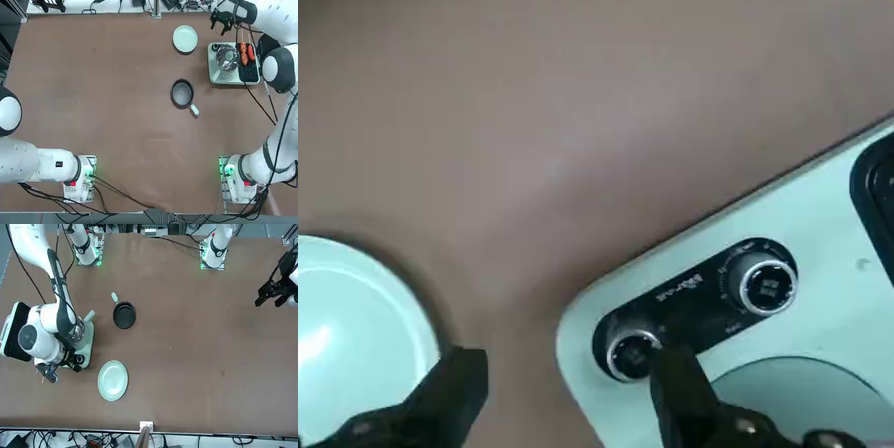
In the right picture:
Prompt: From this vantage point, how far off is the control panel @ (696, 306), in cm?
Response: Somewhere near 22.7 cm.

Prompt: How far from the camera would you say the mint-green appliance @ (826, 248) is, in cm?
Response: 22.4 cm from the camera.

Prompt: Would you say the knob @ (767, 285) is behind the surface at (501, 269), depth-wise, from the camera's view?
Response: No.

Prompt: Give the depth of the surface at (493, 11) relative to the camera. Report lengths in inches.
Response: Depth: 10.9 in.

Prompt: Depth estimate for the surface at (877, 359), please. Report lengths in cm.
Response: I'd say 23.2 cm.

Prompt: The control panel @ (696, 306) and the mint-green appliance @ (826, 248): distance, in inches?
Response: roughly 3.2 in

